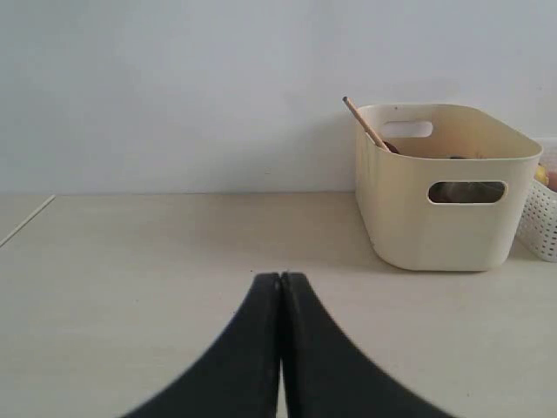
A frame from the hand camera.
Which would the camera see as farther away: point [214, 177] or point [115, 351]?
point [214, 177]
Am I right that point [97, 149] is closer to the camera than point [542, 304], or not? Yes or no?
no
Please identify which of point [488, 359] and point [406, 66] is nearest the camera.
point [488, 359]
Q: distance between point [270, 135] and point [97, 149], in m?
0.266 meters
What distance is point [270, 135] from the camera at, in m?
0.656 meters
